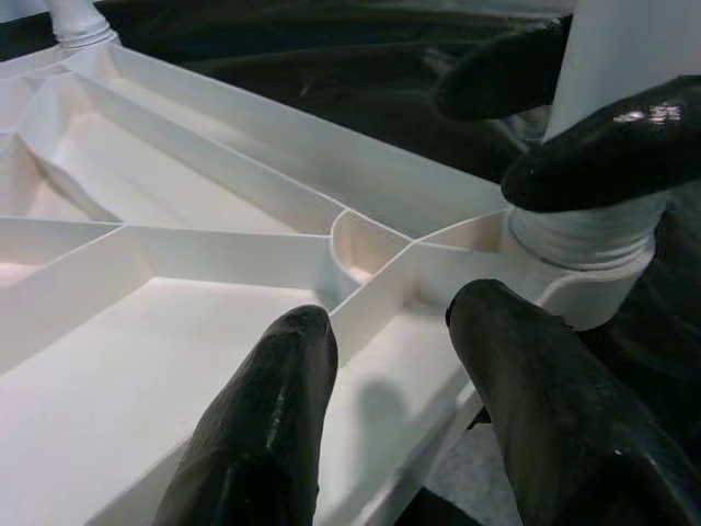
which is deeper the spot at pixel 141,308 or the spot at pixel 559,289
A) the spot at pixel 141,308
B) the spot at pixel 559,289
A

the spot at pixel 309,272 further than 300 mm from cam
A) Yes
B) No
B

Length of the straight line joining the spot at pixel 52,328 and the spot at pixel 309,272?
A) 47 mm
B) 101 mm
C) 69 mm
B

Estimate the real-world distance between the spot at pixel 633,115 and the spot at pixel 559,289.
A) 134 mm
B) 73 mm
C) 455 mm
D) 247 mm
B

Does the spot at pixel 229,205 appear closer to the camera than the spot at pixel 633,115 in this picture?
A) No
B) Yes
A

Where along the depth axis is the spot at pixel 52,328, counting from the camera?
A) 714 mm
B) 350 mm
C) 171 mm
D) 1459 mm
C

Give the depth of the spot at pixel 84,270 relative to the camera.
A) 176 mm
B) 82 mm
A

